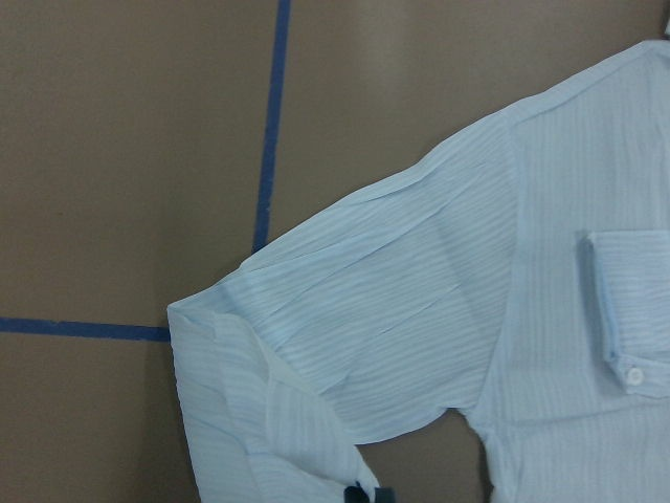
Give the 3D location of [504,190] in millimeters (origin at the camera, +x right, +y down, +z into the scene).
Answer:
(133, -51, 384)

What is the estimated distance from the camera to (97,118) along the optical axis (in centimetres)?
36.7

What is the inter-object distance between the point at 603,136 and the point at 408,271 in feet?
0.657

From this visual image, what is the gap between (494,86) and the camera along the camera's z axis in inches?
15.65

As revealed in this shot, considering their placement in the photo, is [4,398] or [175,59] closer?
[4,398]

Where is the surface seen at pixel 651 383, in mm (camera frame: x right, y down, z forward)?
(239, 97, 367)

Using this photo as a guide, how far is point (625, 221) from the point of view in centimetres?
38.8

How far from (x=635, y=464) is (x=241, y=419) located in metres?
0.294

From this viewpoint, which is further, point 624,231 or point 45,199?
point 624,231

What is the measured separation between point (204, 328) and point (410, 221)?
6.65 inches

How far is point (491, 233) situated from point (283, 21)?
236 millimetres

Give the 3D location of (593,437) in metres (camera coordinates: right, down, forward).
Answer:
(0.190, 0.135, 0.359)

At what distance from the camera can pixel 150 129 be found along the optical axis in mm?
369

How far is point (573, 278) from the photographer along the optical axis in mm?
377

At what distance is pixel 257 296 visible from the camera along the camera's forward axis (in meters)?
0.350

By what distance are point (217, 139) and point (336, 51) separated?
0.119m

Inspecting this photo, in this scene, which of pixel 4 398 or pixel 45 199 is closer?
pixel 4 398

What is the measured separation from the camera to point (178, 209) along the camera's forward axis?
36.2 cm

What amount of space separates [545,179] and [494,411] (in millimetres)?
184

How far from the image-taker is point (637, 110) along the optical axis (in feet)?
1.324

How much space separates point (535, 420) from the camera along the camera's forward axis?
0.357 metres

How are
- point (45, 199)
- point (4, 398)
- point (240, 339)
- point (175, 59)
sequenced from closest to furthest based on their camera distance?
point (240, 339) → point (4, 398) → point (45, 199) → point (175, 59)

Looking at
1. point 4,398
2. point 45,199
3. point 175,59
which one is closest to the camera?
point 4,398
